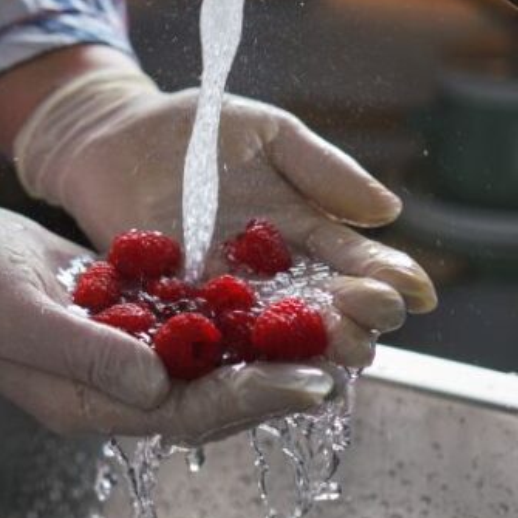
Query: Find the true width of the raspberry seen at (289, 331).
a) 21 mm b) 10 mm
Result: a) 21 mm
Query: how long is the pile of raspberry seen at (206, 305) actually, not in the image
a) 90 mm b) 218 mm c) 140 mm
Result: a) 90 mm
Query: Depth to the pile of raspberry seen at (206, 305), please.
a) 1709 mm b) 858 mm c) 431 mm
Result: b) 858 mm
